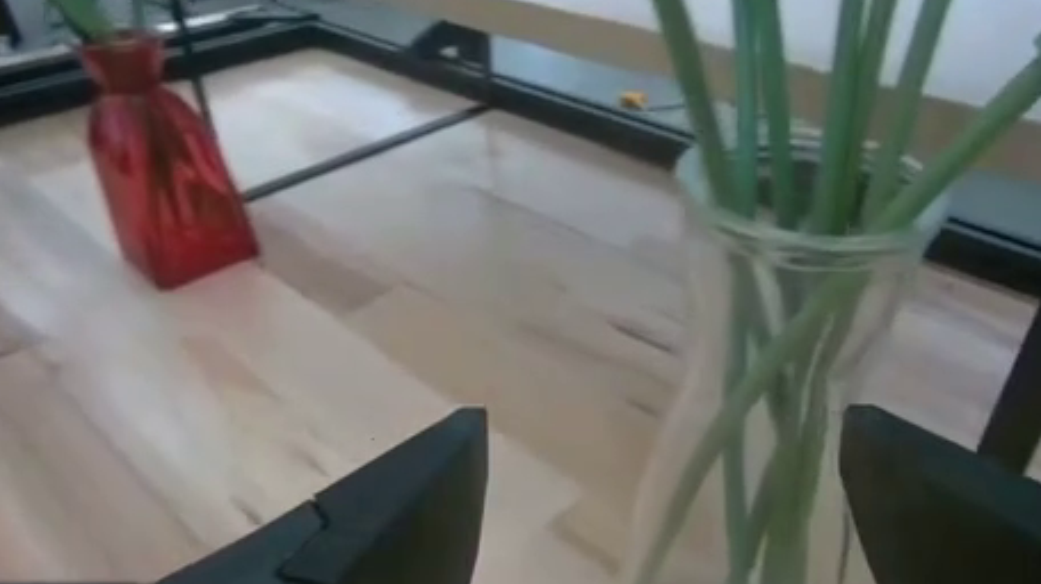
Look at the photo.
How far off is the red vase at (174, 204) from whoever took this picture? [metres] approx. 0.341 m
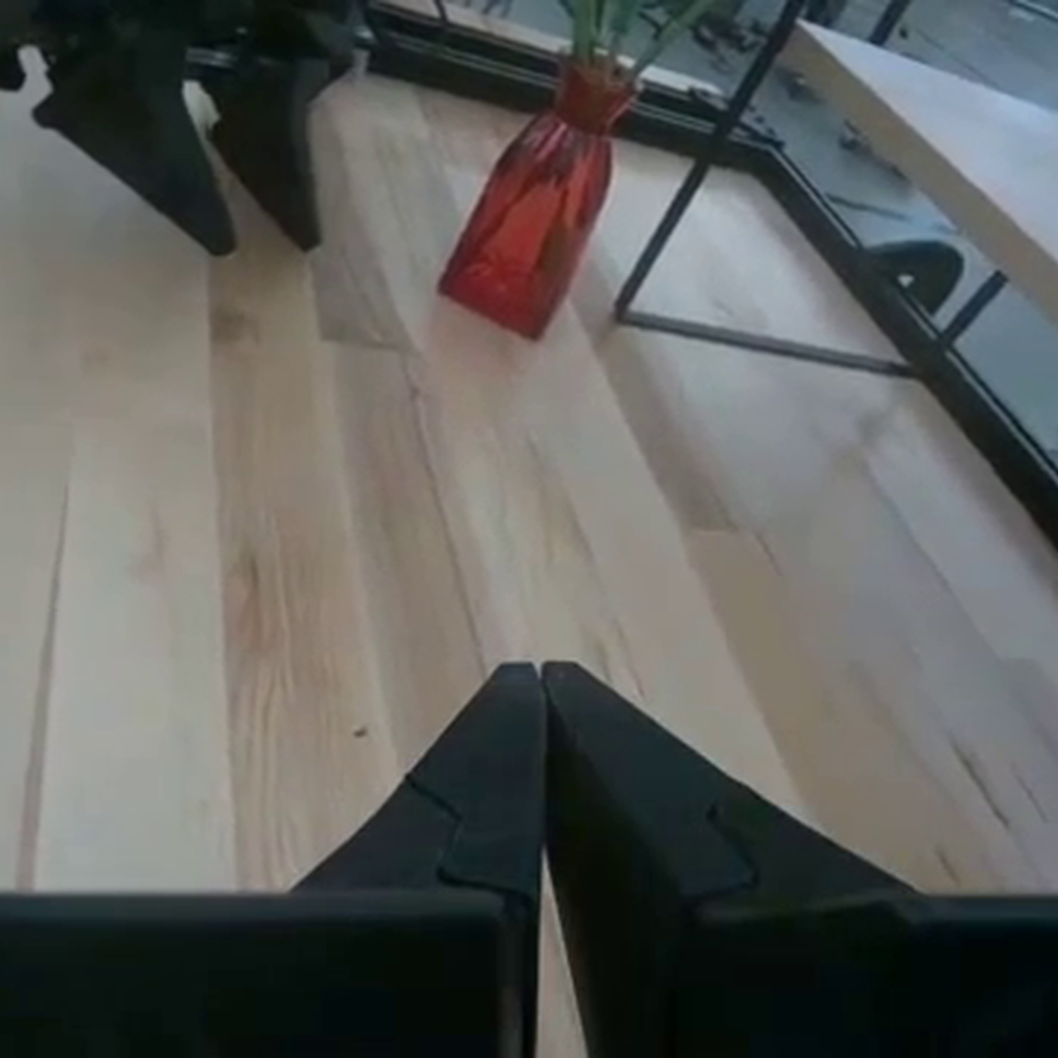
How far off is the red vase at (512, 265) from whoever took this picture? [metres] approx. 0.414 m
